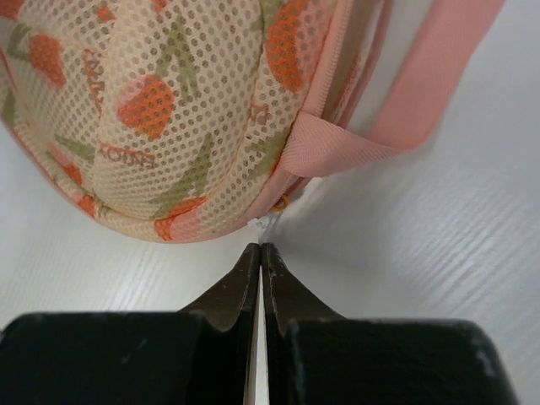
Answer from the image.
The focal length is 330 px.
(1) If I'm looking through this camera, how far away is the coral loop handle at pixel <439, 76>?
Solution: 11.4 centimeters.
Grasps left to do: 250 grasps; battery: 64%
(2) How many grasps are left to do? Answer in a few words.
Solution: 250 grasps
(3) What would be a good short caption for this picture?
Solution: Gripper reaching a patterned mesh item
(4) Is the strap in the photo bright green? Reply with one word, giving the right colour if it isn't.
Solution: Pink
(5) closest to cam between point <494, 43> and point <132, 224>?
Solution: Point <494, 43>.
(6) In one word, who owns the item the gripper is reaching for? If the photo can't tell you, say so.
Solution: Unknown
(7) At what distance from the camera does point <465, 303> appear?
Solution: 12.9 centimeters.
